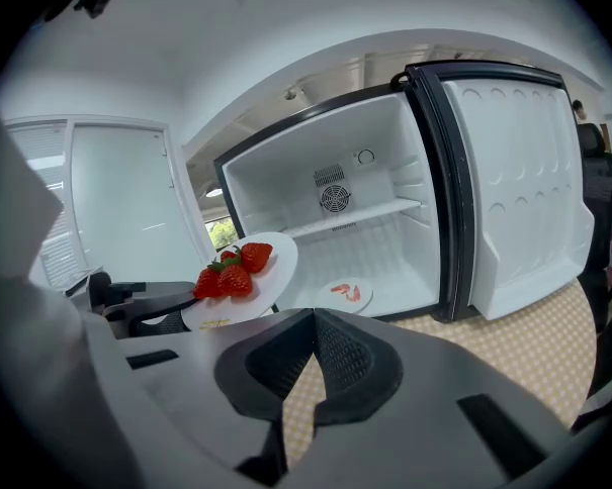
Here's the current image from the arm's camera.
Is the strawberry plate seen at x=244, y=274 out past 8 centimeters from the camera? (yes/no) Yes.
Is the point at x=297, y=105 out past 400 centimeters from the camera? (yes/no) No.
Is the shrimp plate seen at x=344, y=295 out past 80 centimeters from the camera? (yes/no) No.
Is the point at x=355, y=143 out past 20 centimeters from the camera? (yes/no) Yes.
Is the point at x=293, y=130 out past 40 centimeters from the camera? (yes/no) No.
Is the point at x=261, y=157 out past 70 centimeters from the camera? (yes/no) No.
